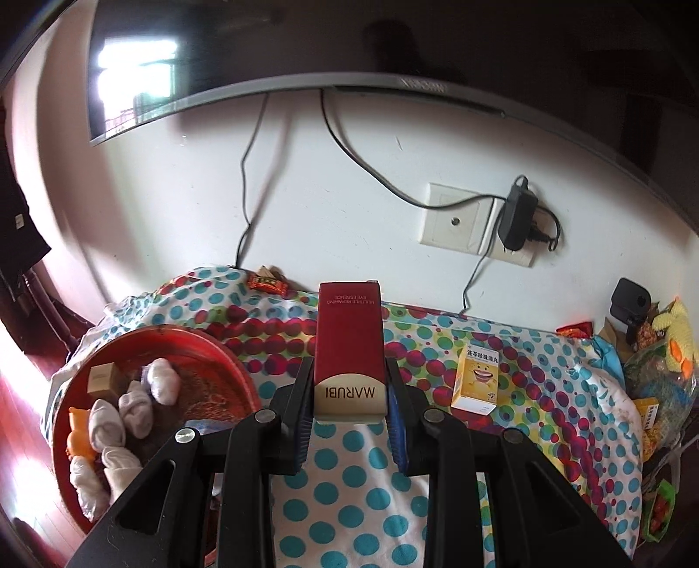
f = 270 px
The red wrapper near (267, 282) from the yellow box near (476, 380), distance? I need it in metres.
0.346
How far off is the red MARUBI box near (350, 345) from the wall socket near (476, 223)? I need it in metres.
0.286
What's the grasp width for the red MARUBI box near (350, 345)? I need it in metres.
0.028
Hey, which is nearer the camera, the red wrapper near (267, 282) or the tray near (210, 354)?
tray
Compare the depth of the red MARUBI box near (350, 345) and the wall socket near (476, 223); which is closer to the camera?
red MARUBI box
